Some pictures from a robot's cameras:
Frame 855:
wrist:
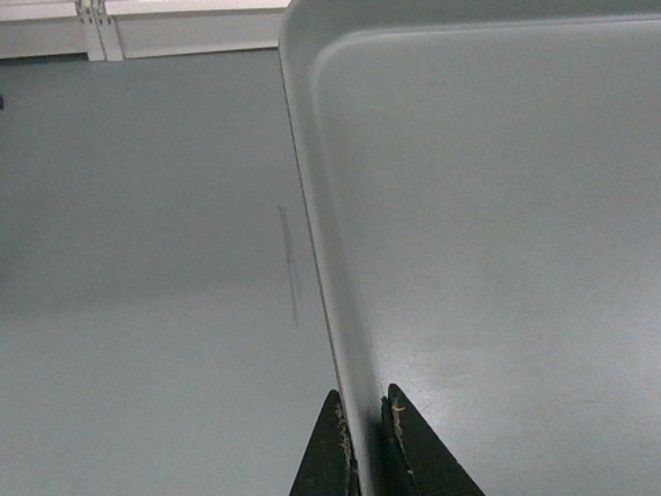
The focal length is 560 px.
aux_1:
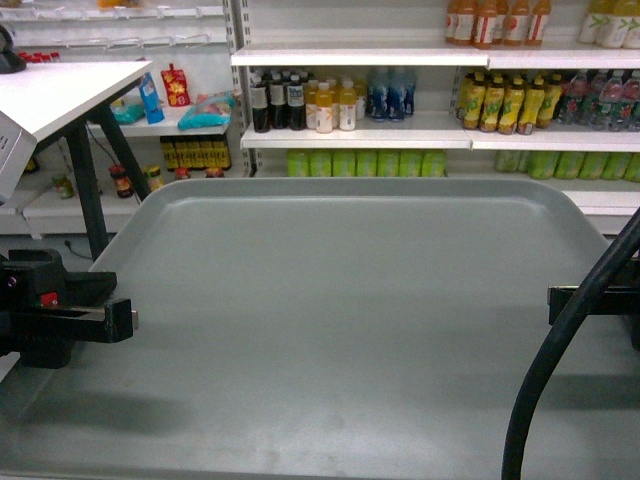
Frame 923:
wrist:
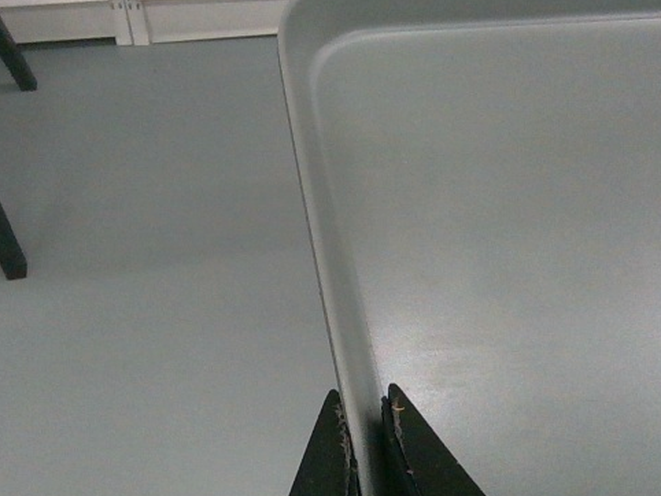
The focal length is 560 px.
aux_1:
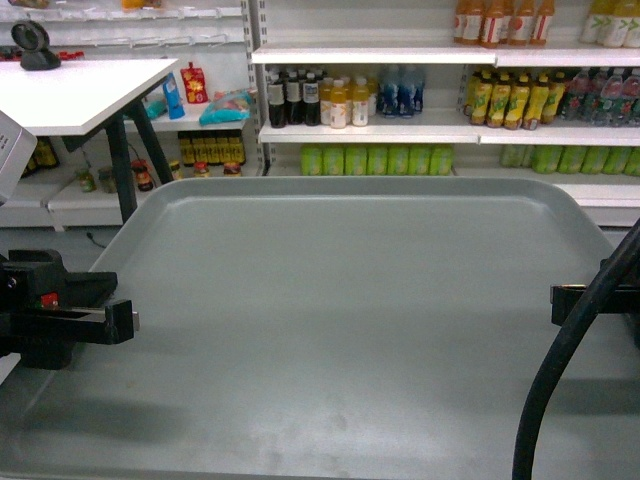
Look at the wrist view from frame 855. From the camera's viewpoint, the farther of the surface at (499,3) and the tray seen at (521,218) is the surface at (499,3).
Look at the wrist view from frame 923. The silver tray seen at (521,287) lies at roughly 12.0 centimetres from the camera.
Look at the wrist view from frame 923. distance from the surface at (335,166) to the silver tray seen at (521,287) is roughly 5.2 centimetres
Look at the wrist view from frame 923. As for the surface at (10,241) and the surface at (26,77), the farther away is the surface at (26,77).
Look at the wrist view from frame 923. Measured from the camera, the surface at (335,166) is 13.7 centimetres away.
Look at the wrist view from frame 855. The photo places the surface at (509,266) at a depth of 12.2 centimetres.
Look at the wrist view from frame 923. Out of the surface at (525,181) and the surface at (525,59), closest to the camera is the surface at (525,181).
